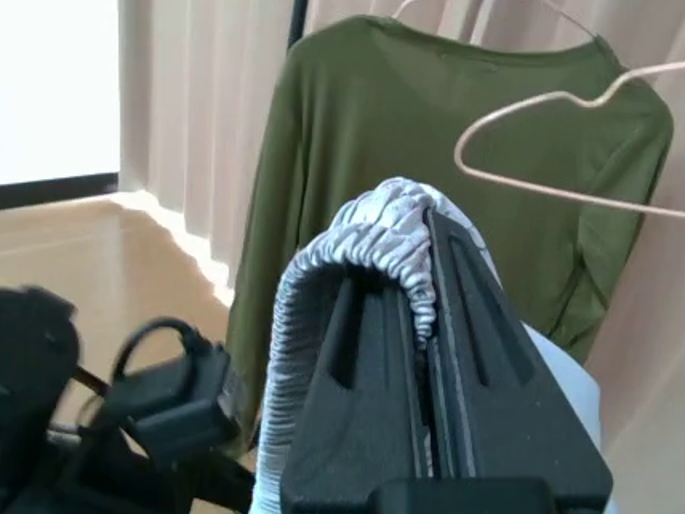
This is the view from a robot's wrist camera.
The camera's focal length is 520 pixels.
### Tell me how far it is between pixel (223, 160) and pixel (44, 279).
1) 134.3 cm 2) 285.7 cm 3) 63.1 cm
3) 63.1 cm

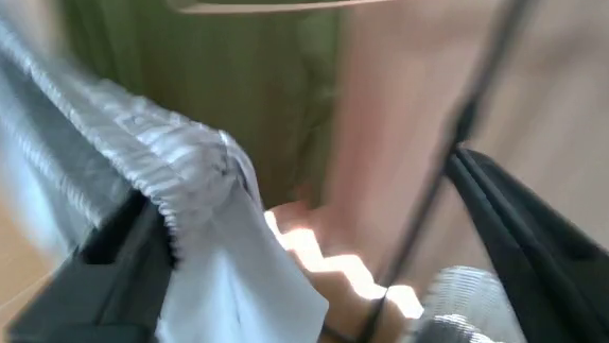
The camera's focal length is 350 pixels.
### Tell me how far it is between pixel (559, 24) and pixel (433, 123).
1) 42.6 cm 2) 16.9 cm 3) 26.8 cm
3) 26.8 cm

